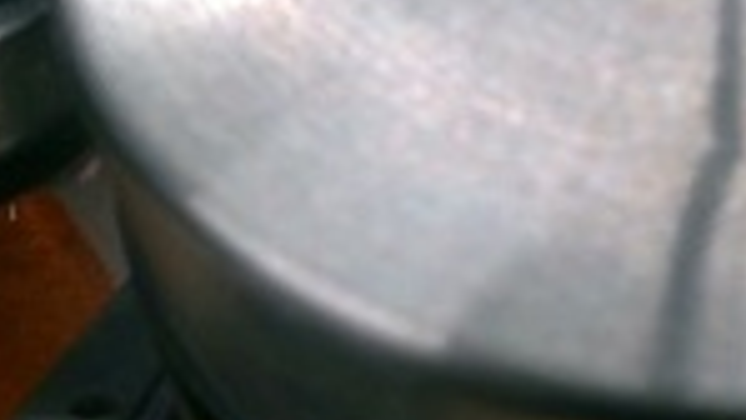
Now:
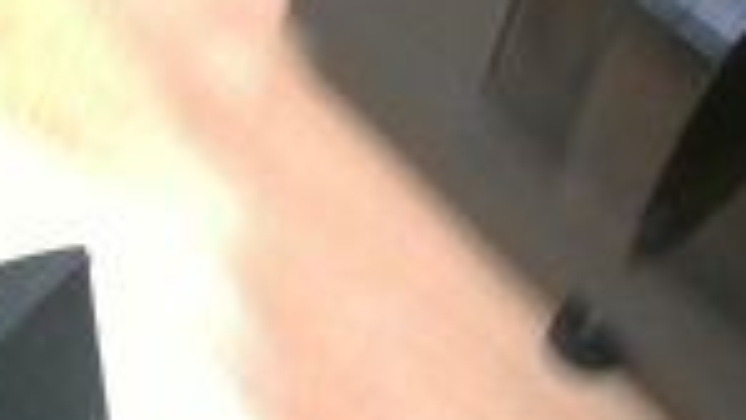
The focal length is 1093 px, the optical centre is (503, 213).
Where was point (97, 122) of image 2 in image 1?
out of view
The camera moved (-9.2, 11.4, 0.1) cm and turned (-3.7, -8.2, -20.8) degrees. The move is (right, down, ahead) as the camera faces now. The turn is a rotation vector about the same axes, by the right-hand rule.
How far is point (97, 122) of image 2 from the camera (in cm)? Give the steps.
In image 1: out of view, so can't triangulate
Depth by eye ≈ 20.4 cm
